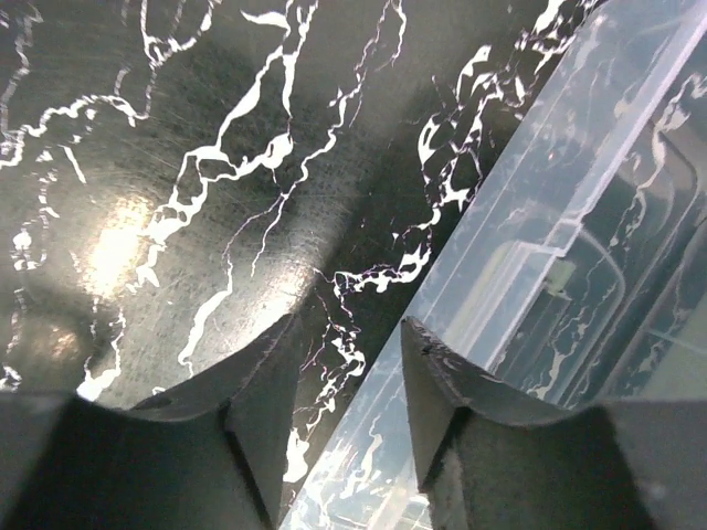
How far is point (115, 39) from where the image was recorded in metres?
0.199

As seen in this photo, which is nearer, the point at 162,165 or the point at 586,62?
the point at 162,165

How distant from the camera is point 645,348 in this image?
35.1cm

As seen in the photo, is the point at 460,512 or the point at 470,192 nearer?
the point at 460,512

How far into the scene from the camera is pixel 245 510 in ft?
0.250

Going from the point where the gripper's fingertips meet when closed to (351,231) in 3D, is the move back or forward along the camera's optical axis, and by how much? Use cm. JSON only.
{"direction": "forward", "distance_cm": 10.5}

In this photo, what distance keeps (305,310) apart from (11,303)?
0.487 feet

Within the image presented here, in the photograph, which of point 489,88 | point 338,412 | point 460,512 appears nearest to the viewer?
point 460,512

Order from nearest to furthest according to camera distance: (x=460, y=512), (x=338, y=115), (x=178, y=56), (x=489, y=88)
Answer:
(x=460, y=512), (x=178, y=56), (x=338, y=115), (x=489, y=88)

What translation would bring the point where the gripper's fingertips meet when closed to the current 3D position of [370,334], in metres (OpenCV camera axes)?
(0.012, 0.022, 0.124)

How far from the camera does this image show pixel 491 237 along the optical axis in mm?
282

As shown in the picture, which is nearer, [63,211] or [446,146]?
[63,211]

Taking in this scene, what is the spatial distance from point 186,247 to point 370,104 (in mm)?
128

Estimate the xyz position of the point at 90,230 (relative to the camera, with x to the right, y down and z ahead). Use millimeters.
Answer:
(-133, -19, 214)

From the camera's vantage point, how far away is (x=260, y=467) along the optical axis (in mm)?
86

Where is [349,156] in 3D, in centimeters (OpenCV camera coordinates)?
(-0.3, -6.4, 24.4)

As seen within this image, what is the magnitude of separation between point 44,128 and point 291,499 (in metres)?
0.257

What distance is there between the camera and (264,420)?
9.0cm

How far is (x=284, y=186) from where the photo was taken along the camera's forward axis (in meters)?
0.237

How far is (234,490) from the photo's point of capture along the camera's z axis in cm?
6.9

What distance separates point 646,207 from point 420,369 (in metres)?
0.300

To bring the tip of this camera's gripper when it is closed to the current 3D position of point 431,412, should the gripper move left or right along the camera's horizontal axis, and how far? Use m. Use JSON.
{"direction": "right", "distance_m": 0.018}

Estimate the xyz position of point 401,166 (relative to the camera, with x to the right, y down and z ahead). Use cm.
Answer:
(2.7, -6.1, 25.4)

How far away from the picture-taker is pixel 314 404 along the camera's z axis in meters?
0.273

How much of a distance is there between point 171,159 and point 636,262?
33.2 centimetres

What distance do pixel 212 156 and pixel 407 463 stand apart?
241 millimetres

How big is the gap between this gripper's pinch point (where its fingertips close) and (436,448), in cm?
6.8
